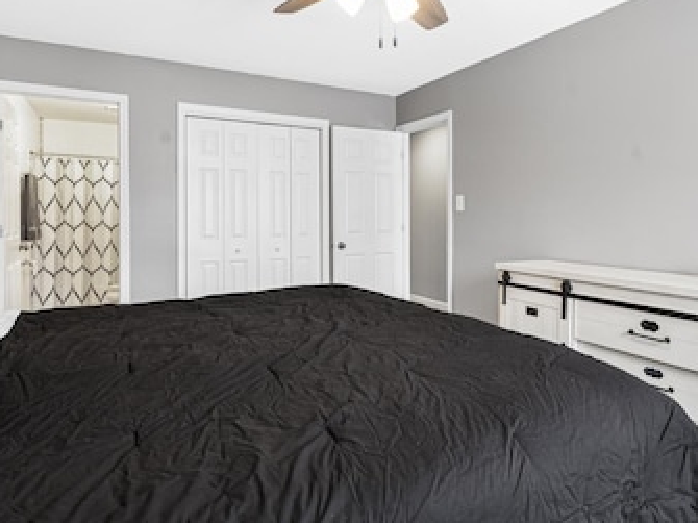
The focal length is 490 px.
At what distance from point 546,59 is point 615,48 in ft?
1.71

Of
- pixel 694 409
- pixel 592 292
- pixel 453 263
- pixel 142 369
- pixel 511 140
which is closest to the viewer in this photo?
pixel 142 369

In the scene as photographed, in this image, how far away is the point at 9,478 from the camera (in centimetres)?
83

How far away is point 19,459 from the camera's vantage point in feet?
2.93

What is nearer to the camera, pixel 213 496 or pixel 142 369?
pixel 213 496

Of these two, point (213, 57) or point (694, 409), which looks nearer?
point (694, 409)

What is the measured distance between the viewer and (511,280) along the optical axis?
2.90m

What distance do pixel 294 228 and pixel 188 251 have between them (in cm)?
90

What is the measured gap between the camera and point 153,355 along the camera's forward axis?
4.75 feet

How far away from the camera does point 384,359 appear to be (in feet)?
4.47

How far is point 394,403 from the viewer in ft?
3.58

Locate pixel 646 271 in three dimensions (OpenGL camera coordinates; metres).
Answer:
(1.62, -0.05, -2.53)

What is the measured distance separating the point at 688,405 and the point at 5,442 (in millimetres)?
2361

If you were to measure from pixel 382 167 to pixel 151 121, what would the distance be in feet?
6.64

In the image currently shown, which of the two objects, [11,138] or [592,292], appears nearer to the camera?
[592,292]

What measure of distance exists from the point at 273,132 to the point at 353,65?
90cm

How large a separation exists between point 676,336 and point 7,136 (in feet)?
14.5

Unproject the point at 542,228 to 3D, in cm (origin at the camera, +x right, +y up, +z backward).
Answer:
(134, 24, -323)

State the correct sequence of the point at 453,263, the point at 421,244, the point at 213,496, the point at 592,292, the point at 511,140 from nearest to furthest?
1. the point at 213,496
2. the point at 592,292
3. the point at 511,140
4. the point at 453,263
5. the point at 421,244

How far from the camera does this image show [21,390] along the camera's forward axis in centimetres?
120

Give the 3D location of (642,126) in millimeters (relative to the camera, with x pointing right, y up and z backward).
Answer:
(1645, 761, -2535)

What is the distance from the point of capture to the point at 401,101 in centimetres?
468

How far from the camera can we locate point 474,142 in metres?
3.80
